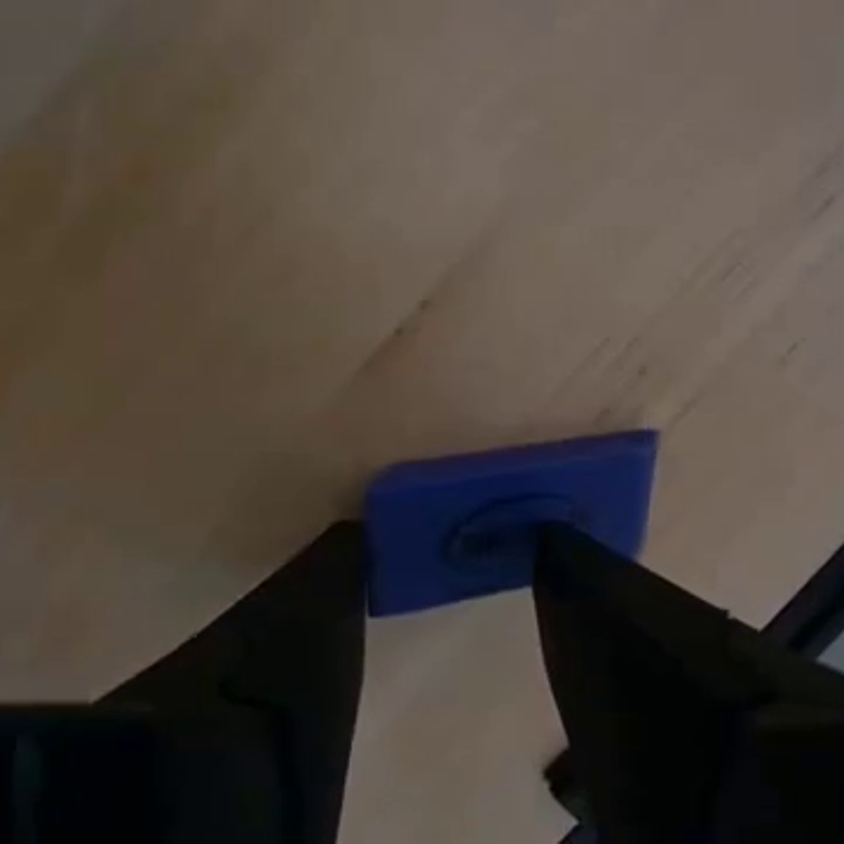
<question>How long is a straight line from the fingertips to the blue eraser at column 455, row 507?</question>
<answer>1.3 centimetres</answer>
